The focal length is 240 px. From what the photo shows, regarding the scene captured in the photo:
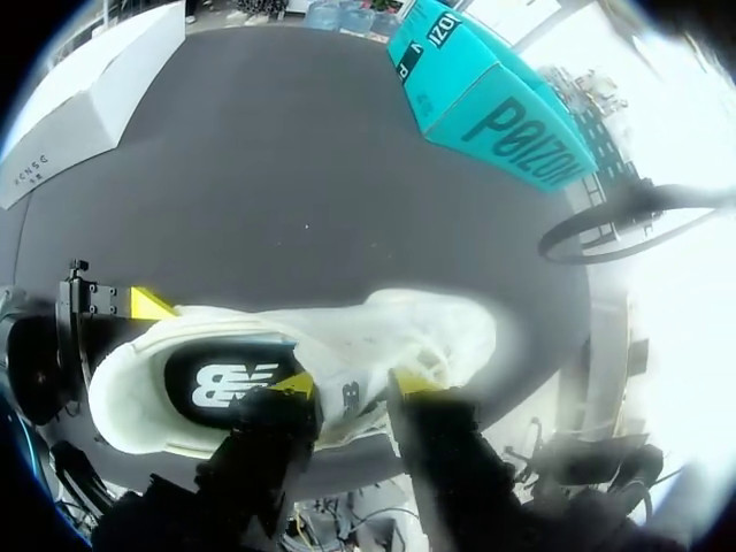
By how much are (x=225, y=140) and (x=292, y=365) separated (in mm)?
220

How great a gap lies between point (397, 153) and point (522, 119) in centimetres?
18.8

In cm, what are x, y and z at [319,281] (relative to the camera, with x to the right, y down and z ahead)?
(-3.5, 0.2, 20.1)

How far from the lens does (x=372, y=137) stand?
0.824 ft

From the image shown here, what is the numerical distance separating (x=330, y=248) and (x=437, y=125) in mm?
216

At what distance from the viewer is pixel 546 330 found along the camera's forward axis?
321 millimetres

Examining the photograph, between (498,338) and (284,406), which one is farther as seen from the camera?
(498,338)

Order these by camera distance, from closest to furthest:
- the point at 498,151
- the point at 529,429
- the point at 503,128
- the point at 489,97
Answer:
the point at 489,97 → the point at 503,128 → the point at 498,151 → the point at 529,429

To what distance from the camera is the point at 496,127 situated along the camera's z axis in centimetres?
24.3

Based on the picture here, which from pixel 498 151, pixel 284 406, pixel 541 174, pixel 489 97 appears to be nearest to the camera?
pixel 284 406

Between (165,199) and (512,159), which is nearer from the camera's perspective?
(165,199)

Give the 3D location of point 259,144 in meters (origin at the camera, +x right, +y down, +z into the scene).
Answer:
(-0.101, -0.135, 0.202)

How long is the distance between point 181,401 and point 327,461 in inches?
5.40

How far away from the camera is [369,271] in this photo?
21.9cm

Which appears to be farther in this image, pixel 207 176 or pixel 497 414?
pixel 497 414

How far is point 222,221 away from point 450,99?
280 mm

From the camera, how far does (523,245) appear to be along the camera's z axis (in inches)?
12.77

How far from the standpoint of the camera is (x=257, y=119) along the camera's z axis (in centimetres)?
20.5

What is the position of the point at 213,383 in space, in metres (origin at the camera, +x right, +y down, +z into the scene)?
(-0.093, 0.066, 0.122)

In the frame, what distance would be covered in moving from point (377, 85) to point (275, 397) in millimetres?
392

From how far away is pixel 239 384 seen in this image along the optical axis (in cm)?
13.0

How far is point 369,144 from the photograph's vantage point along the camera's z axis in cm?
24.8

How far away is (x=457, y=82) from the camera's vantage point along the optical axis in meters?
0.196
